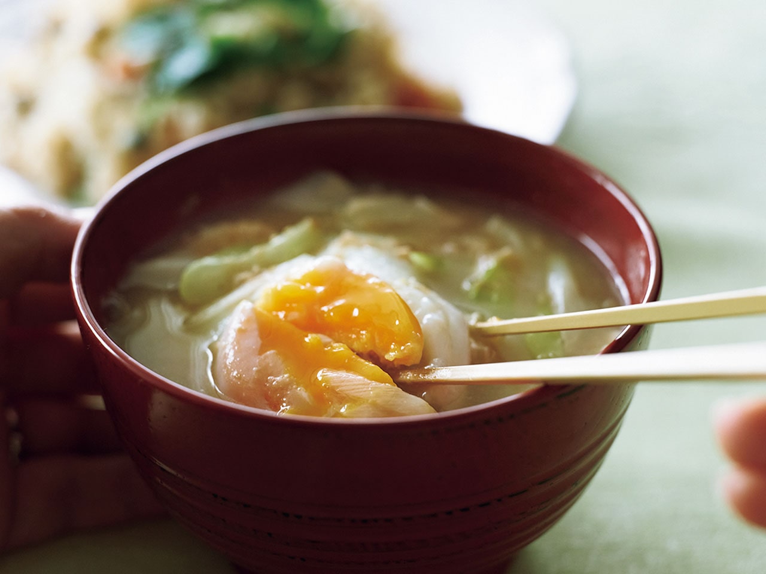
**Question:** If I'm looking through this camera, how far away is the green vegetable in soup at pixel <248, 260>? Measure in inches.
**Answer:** 10.9

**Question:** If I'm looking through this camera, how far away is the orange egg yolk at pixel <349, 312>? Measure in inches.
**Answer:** 9.5

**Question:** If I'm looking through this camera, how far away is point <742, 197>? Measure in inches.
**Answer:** 15.1

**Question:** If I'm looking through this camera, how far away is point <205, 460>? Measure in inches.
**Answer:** 8.5

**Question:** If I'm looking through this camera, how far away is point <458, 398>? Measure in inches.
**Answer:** 9.4

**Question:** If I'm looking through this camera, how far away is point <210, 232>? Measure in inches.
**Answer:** 11.5

